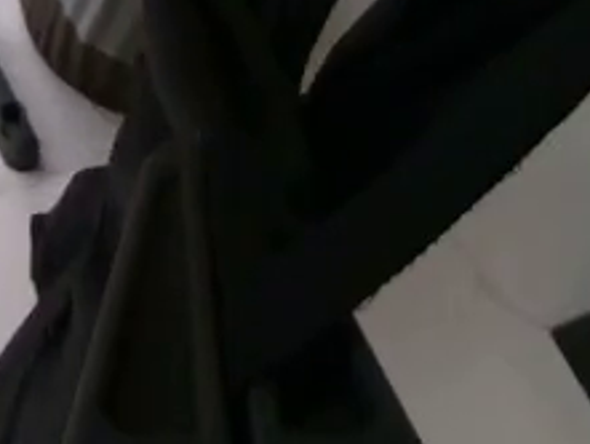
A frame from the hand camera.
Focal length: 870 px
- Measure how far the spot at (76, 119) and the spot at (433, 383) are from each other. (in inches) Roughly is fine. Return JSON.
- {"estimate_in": 20}
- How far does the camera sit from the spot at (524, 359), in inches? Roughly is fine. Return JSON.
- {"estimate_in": 44}
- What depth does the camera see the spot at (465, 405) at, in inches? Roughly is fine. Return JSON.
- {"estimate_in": 42}
